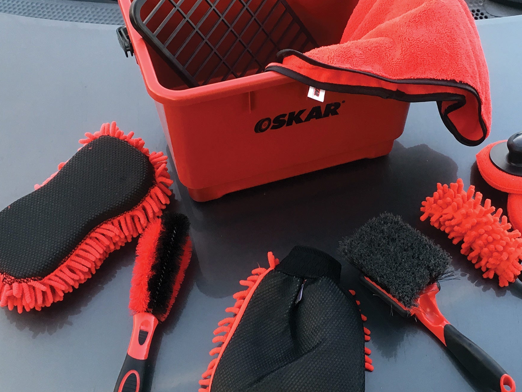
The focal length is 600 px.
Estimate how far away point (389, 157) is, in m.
0.914
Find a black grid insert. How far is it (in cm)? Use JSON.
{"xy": [218, 10], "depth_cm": 90.6}
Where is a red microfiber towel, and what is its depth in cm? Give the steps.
Pixel: (406, 47)
Edge pixels: (349, 20), (487, 85)
Apparent size = √((487 − 349)² + (85 − 20)²) = 153 px
Real size ≈ 18.2 cm
Distance = focal length × real size ÷ apparent size = 600 × 18.2 ÷ 153 = 71.4 cm
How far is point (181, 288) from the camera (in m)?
0.779
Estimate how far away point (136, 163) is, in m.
0.809
